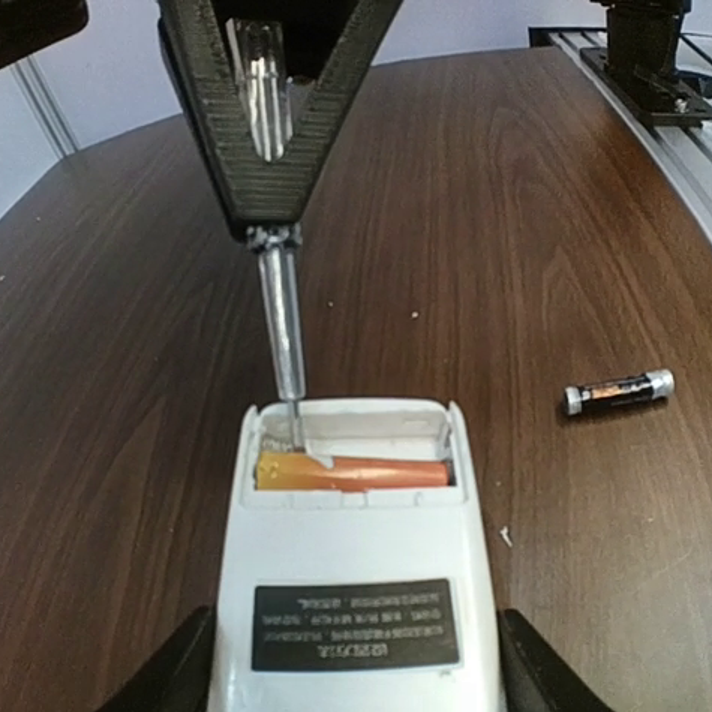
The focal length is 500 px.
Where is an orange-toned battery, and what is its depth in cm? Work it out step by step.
Location: (369, 472)
Opposite edges: (256, 470), (450, 474)
Span in the image = √((450 − 256)² + (474 − 470)²) = 194 px
Real span ≈ 4.3 cm
Distance = focal length × real span ÷ span in the image = 500 × 4.3 ÷ 194 = 11.1 cm
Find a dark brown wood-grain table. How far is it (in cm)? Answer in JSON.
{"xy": [579, 195], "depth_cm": 25.3}
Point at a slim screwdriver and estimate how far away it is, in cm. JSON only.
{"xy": [284, 339], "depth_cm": 11.7}
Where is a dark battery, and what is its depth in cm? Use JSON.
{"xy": [619, 393], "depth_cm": 16.0}
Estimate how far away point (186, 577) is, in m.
0.162
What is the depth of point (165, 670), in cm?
6.7
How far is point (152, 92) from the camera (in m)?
0.604
